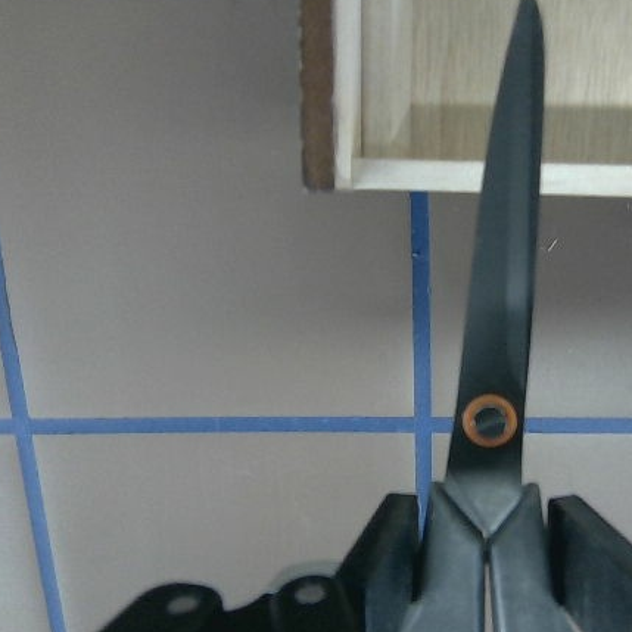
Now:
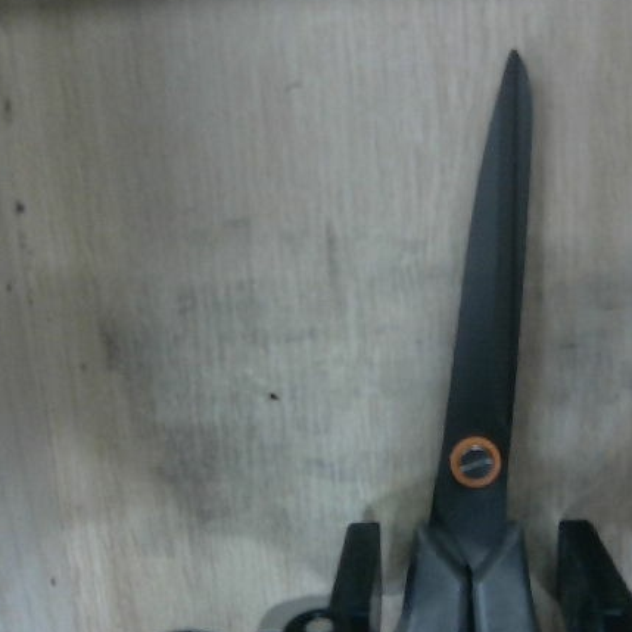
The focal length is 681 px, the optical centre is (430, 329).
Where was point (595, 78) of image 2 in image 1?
out of view
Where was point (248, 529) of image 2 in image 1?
out of view
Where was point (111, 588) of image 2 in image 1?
out of view
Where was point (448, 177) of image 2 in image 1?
out of view
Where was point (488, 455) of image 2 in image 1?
moved
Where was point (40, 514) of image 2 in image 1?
out of view
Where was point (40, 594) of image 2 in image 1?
out of view
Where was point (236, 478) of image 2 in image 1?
out of view
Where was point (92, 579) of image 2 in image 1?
out of view
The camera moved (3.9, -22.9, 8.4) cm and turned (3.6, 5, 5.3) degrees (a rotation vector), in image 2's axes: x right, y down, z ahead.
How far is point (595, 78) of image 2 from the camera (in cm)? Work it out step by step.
In image 1: out of view, so can't triangulate
Depth ≈ 13.3 cm
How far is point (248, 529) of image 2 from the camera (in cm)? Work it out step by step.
In image 1: out of view, so can't triangulate
Depth ≈ 14.9 cm
